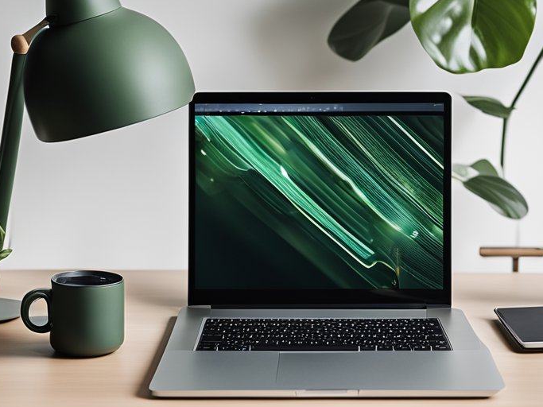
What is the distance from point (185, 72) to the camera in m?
1.04

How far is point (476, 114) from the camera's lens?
5.28ft

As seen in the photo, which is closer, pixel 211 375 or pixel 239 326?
pixel 211 375

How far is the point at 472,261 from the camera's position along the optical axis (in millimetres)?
1651

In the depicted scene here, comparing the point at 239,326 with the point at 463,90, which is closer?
the point at 239,326

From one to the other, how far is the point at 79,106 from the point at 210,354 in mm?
334

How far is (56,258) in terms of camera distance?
1.62 metres

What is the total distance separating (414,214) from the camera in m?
1.25

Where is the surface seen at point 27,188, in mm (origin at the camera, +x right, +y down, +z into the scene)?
(-457, -27, 1590)

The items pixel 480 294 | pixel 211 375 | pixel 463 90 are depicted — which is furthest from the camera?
pixel 463 90

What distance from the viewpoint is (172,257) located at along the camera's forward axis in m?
1.63

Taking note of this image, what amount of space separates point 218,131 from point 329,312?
0.31 meters

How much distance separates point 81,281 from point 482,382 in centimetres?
50

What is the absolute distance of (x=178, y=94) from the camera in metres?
1.02

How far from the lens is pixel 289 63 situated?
1.57 m

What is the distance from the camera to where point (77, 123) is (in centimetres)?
99

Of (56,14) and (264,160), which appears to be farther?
(264,160)

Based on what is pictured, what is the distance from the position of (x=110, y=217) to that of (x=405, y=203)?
616 millimetres

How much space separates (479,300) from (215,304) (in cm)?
40

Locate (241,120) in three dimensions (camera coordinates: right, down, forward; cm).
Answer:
(-4, -12, 125)

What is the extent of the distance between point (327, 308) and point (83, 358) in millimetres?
372

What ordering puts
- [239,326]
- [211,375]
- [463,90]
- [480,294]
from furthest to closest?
[463,90]
[480,294]
[239,326]
[211,375]

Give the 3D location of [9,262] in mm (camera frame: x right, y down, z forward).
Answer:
(-499, 113, 1616)
